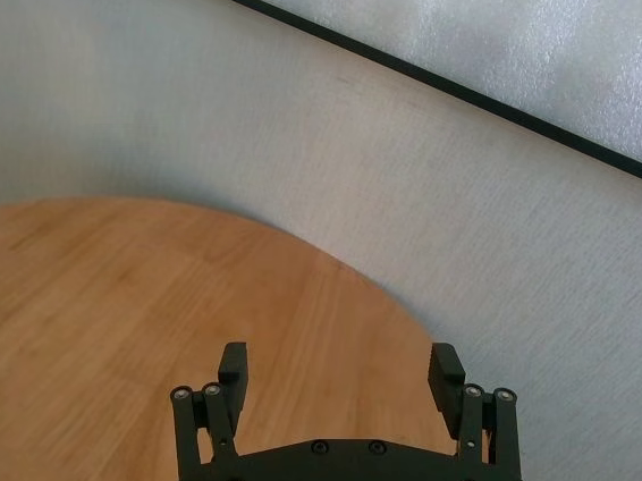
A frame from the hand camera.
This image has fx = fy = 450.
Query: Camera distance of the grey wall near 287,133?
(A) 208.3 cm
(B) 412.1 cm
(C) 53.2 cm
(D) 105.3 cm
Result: C
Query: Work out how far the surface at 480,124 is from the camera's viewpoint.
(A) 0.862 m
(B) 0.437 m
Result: B
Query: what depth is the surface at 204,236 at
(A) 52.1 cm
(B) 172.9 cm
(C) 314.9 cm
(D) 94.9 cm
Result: A
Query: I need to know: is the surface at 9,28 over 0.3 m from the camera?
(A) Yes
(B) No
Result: A
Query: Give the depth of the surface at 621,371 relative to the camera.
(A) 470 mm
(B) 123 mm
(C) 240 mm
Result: A
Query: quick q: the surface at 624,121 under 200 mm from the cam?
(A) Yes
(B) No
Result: B
